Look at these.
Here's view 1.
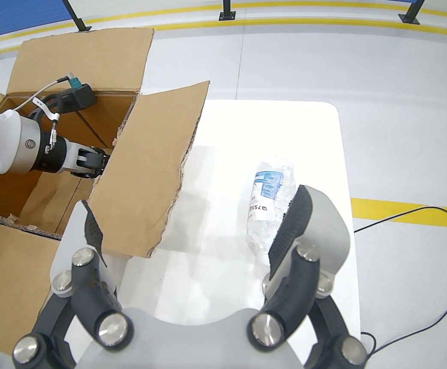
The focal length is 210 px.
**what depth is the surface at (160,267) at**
13.9 in

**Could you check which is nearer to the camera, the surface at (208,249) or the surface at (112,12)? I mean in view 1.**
The surface at (208,249)

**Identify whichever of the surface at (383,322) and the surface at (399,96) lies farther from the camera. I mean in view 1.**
The surface at (399,96)

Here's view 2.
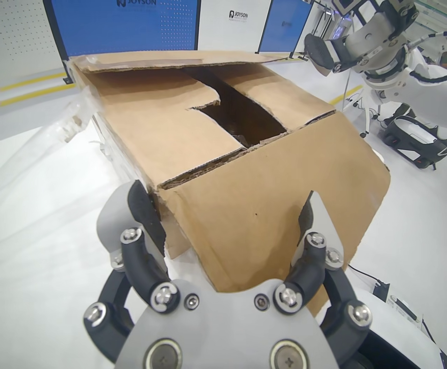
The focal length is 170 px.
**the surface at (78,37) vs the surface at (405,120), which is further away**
The surface at (405,120)

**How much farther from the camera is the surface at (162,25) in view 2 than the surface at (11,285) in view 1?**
61.4 in

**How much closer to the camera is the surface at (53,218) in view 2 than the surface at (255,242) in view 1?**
4.7 in

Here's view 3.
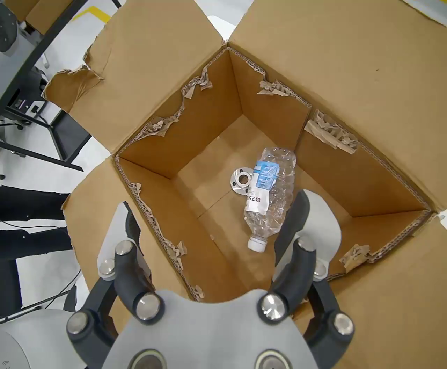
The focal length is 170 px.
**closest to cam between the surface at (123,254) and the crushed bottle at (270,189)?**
The surface at (123,254)

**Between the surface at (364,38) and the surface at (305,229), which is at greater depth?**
The surface at (364,38)

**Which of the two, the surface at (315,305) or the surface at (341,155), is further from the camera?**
The surface at (341,155)

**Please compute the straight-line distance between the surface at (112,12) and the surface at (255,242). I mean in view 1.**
102.0 in

